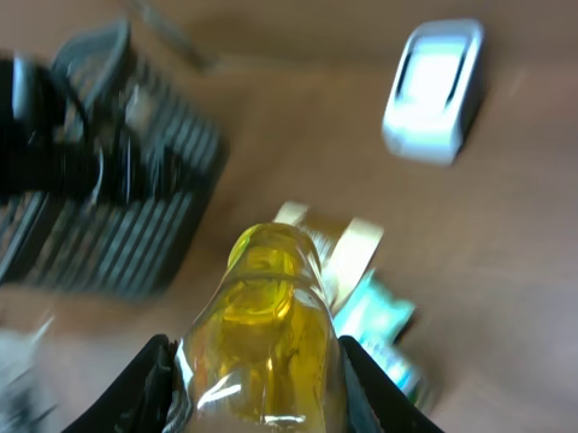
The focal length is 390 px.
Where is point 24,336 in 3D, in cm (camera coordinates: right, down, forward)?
(-68.3, 31.0, 96.1)

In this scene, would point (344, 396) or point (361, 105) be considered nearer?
point (344, 396)

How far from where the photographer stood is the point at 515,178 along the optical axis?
1.427 feet

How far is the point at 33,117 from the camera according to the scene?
13.58 inches

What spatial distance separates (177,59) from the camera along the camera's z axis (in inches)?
38.41

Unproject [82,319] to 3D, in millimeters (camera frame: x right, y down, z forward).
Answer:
(-454, 226, 827)

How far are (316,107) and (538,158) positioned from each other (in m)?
0.34

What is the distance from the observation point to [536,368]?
364 millimetres

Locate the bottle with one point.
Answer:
[269, 314]

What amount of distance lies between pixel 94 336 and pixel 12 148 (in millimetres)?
557

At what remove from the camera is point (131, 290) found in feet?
2.11

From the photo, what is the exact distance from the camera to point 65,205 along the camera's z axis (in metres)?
0.50

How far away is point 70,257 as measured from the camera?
53.8 centimetres

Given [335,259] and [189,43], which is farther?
[189,43]

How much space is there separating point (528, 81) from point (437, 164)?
0.442 feet

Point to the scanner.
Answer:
(434, 88)

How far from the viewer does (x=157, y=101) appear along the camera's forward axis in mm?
586

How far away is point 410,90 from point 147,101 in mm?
371

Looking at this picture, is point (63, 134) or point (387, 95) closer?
point (63, 134)
